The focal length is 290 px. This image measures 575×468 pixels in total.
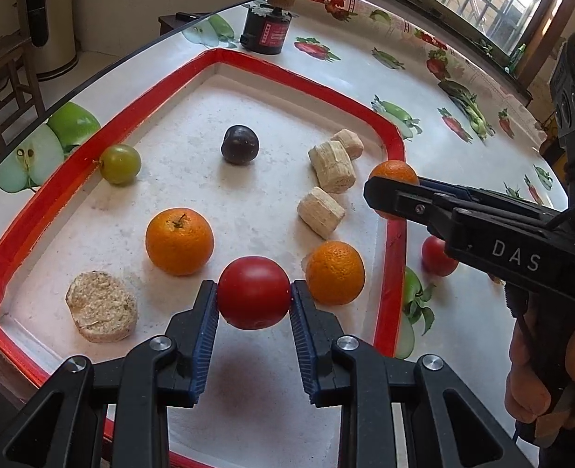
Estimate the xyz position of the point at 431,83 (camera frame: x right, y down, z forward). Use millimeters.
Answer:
(323, -313, 505)

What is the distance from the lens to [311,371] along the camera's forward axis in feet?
0.24

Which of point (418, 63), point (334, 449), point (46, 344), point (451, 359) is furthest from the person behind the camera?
point (418, 63)

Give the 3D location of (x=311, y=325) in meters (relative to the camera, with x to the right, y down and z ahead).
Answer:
(0.008, 0.029, 0.089)

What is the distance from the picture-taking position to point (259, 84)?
10.32 inches

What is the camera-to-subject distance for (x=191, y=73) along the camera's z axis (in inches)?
8.65

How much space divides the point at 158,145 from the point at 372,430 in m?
0.21

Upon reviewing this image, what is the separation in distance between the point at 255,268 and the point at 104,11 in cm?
201.7

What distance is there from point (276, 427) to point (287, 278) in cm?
8.1

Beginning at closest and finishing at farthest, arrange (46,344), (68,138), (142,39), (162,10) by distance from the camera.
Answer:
1. (46,344)
2. (68,138)
3. (162,10)
4. (142,39)

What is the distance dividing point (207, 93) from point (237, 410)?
25.3 centimetres

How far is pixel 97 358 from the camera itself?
0.11m

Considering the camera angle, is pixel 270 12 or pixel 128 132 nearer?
pixel 128 132

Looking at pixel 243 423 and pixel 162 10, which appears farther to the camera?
pixel 162 10

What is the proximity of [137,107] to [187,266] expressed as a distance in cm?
12.5

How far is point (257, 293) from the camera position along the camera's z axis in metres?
0.11

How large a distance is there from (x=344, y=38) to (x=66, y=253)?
1.906 feet

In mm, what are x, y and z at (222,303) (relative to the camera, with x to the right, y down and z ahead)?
(-25, 28, 109)

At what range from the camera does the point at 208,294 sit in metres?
0.10

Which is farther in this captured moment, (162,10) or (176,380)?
(162,10)

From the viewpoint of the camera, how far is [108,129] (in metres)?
0.15

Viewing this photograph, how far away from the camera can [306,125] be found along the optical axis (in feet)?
0.84

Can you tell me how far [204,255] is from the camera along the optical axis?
0.459ft
